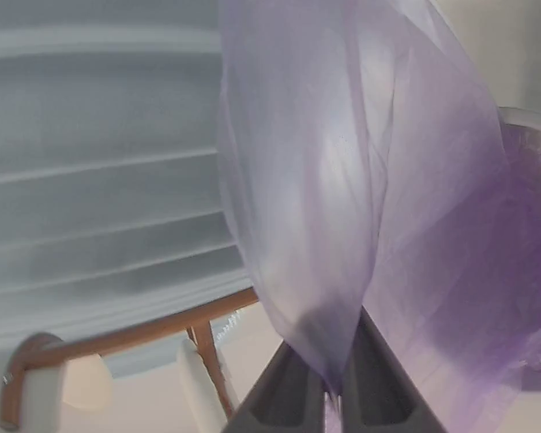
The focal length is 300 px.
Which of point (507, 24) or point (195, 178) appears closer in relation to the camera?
point (507, 24)

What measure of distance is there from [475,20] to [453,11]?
40 mm

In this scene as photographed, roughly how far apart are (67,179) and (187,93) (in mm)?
238

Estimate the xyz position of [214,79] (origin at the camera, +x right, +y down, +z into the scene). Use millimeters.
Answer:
(-82, -181, 385)

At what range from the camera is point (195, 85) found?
37.7 cm

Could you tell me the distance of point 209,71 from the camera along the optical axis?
378 mm

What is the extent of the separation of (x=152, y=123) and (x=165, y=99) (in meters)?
0.036

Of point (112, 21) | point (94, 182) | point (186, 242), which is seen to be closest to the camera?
point (112, 21)

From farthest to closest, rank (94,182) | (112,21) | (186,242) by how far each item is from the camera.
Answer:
(186,242) → (94,182) → (112,21)

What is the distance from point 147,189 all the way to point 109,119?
0.162 meters

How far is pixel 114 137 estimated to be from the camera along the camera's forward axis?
355 mm

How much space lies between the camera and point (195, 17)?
0.258 meters

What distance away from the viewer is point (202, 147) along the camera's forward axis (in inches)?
16.18

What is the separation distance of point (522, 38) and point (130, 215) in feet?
2.031

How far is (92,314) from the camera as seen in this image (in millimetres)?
777

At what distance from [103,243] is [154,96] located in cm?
37.7

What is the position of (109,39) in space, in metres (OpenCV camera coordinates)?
(-0.160, -0.155, 0.240)

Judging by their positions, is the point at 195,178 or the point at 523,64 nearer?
the point at 523,64

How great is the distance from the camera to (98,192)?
46.0cm

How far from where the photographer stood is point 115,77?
12.99 inches

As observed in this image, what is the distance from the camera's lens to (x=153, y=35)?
25.3cm

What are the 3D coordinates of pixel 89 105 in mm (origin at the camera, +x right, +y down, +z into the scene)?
(-226, -122, 329)
